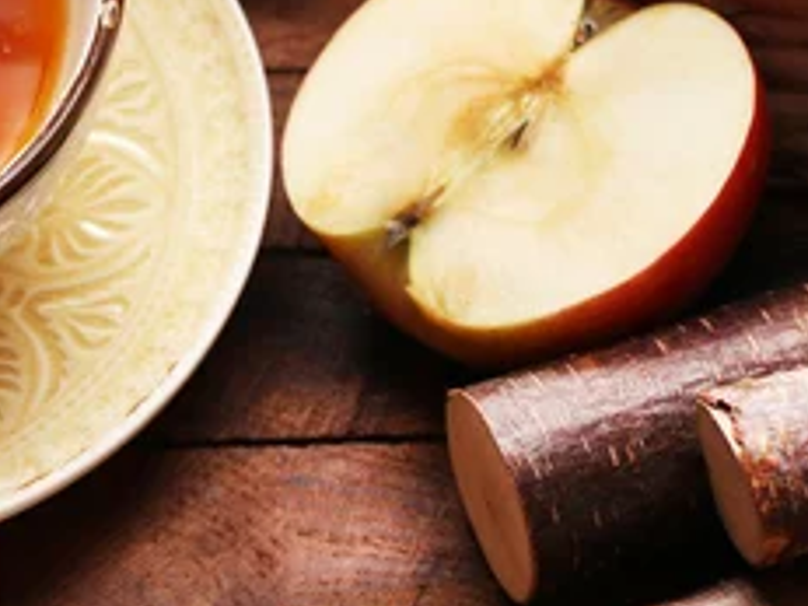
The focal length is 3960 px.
Q: please estimate depth for the halved apple at pixel (526,152)
Answer in cm. Number only.
A: 62
